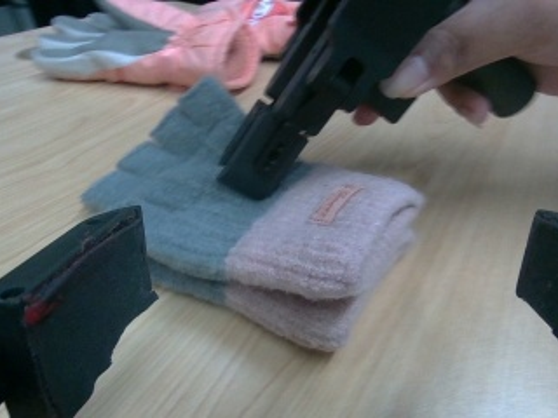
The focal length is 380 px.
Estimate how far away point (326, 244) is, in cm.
13.8
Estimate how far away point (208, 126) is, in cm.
20.6
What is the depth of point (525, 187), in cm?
23.0
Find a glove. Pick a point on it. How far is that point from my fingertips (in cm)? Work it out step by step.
Where the fingertips would meet: at (330, 234), depth ≈ 11.4 cm
Glove: at (107, 47), depth ≈ 31.4 cm
Ahead = object depth − fingertip depth = 31.4 − 11.4 = 20.0 cm
Right of the fingertips ≈ -16.9 cm
Down from the fingertips ≈ -14.3 cm
Straight-line distance = √(ahead² + right² + down²) = √(20.0² + (-16.9)² + (-14.3)²) = 29.8 cm
